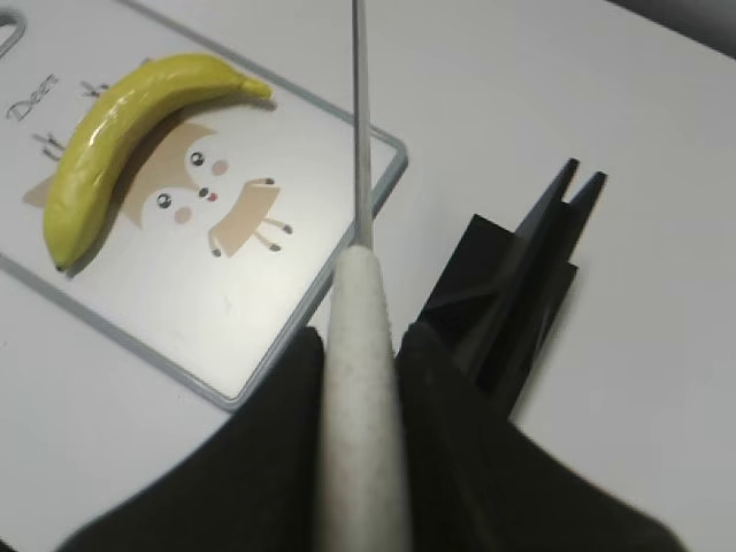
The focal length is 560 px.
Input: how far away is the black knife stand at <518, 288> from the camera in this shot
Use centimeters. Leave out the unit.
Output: 25.3
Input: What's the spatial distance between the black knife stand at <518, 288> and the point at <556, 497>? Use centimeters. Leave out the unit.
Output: 19.5
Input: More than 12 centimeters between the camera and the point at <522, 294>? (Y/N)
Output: Y
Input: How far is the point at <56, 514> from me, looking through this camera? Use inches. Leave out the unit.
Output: 13.0
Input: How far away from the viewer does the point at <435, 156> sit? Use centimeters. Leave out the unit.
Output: 40.4
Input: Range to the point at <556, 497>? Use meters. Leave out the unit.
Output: 0.064
